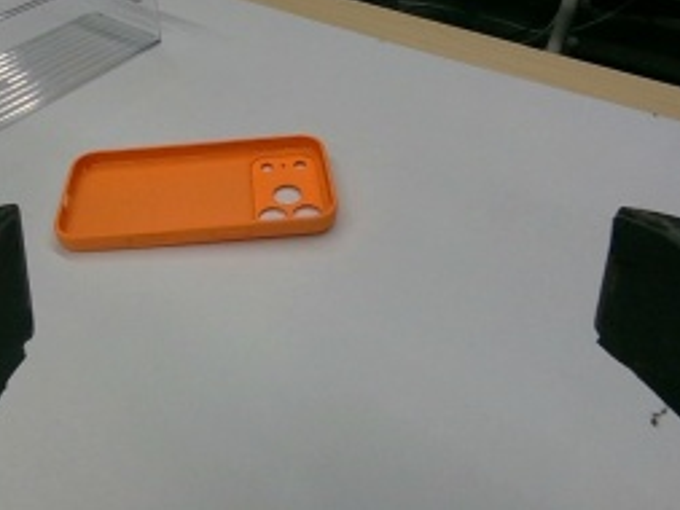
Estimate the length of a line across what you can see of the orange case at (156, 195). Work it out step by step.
Real size ≈ 15.6 cm
Edge pixels: (61, 204), (331, 181)
Size in the image = sqrt((331 - 61)^2 + (204 - 181)^2) = 271 px
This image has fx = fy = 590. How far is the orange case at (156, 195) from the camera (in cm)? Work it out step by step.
Depth = focal length * real size / size in the image = 590 * 15.6 / 271 = 34.0 cm
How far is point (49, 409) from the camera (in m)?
0.242
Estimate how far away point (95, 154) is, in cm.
35.8
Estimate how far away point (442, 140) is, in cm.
37.3
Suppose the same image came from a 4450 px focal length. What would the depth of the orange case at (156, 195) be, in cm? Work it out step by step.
Depth = focal length * real size / size in the image = 4450 * 15.6 / 271 = 256.2 cm
